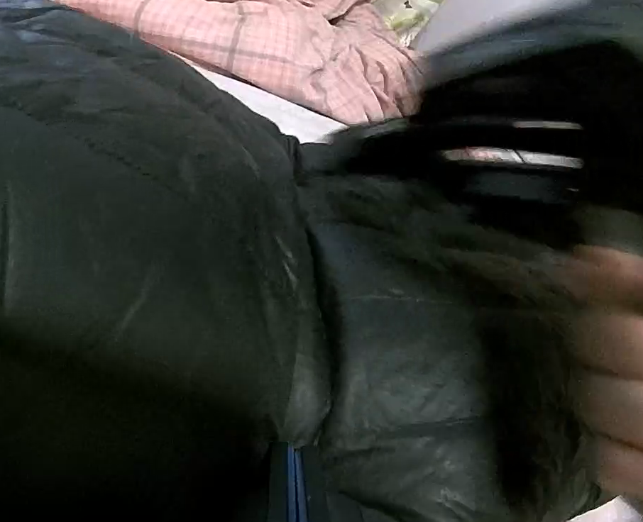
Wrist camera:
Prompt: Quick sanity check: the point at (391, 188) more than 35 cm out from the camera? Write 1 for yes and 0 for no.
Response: 0

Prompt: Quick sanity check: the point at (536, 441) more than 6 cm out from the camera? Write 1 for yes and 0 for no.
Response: 1

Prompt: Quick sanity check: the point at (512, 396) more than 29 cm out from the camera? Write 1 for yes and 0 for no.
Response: 0

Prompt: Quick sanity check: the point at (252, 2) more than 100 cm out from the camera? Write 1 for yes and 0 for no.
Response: 0

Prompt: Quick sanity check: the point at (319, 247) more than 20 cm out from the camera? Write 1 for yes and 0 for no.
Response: 0

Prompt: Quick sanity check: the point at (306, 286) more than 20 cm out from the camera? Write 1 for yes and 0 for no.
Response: 0

